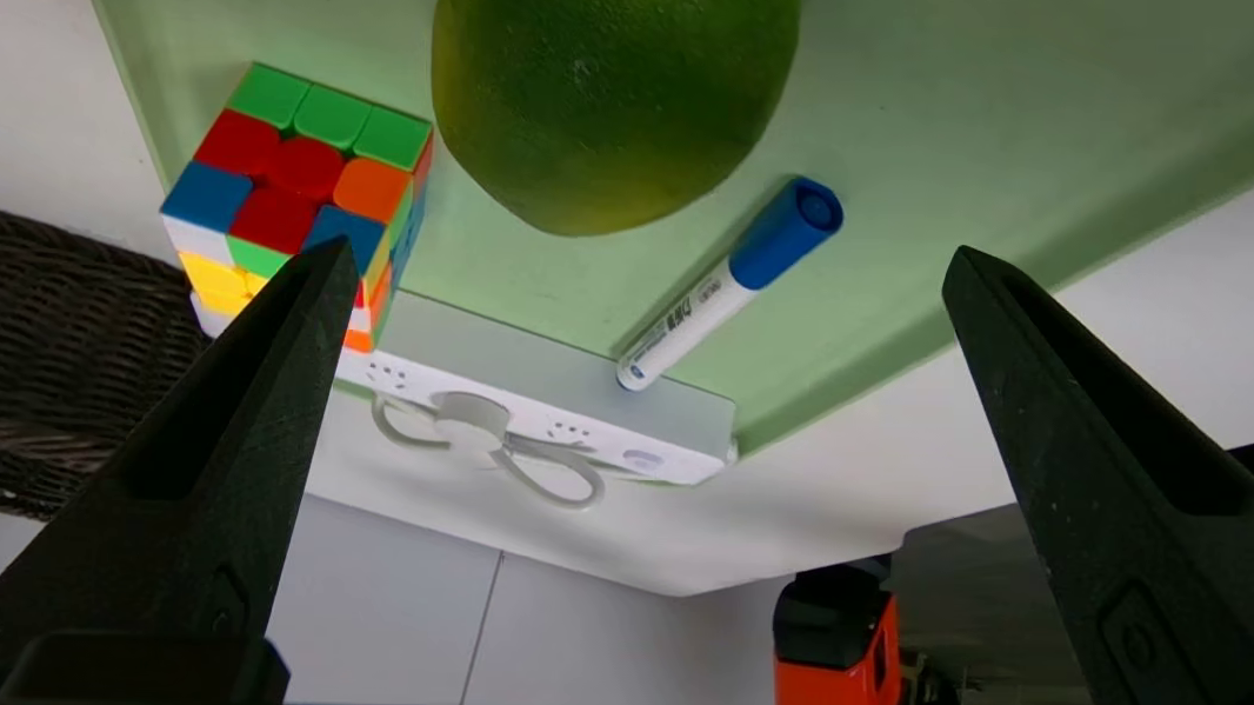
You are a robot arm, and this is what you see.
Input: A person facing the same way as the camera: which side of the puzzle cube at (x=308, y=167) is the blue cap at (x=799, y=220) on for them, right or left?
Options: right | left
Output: right
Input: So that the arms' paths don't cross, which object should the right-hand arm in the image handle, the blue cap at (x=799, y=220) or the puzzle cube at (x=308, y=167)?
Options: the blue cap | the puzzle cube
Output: the blue cap
